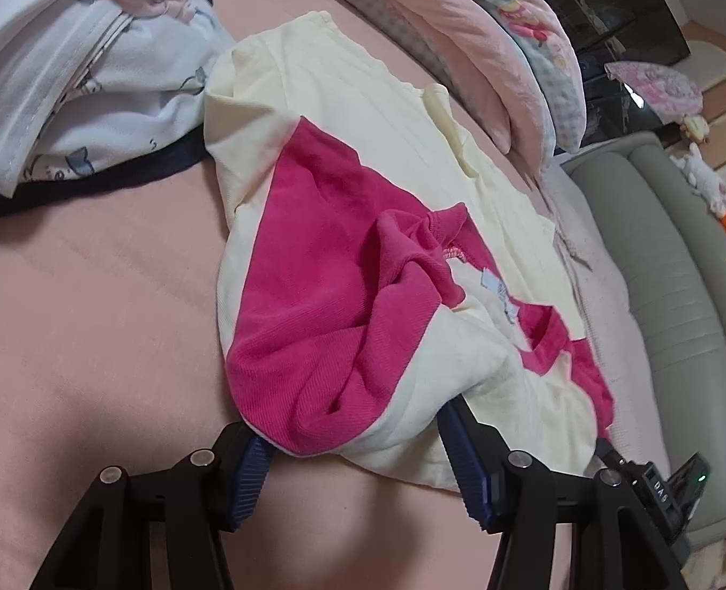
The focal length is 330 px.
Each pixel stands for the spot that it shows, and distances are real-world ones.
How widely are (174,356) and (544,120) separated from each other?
0.733 meters

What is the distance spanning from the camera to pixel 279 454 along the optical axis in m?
0.109

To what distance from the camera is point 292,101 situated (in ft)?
0.609

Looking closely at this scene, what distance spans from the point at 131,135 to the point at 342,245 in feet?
0.340

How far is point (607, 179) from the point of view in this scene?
41.43 inches

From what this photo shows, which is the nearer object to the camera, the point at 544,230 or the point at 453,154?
the point at 453,154

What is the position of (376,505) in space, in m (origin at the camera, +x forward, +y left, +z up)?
(0.121, -0.006, -0.090)

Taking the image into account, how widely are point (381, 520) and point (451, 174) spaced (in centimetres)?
30.6

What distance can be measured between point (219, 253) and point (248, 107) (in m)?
0.067

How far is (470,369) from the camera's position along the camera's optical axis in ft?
0.362

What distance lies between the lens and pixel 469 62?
51.5cm

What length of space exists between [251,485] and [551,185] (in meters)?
0.999

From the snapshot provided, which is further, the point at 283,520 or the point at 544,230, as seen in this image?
the point at 544,230

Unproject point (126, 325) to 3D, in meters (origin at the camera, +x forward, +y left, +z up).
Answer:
(0.084, 0.074, -0.009)

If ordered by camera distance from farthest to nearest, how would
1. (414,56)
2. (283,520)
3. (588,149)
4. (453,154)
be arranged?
(588,149) > (414,56) > (453,154) > (283,520)

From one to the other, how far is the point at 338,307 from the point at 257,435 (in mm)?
50

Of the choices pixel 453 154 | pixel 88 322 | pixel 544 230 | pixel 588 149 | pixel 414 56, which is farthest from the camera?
pixel 588 149

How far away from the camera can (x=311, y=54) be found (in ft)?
0.812

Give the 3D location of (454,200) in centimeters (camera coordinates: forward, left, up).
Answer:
(28.2, -8.2, 8.5)

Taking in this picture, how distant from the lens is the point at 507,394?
0.128 m

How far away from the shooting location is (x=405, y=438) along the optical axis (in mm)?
102

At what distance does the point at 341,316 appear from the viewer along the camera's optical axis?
0.366ft

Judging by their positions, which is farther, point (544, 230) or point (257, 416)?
point (544, 230)
